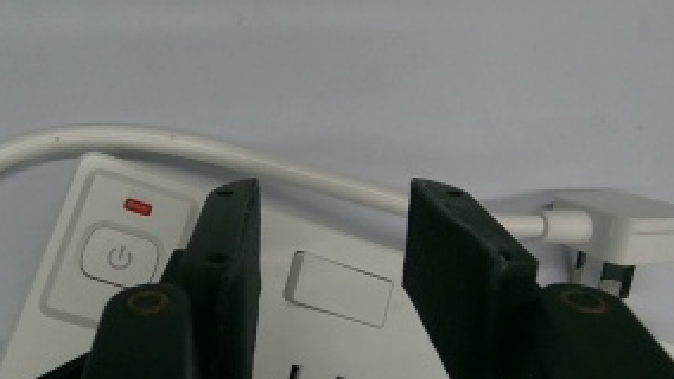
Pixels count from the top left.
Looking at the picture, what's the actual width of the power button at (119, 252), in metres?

I'd put it at 0.012 metres.

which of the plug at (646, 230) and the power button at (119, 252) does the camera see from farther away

My answer is the plug.

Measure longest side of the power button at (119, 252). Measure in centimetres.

1.8 centimetres end to end.

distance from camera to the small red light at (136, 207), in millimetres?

Maybe 131 millimetres.

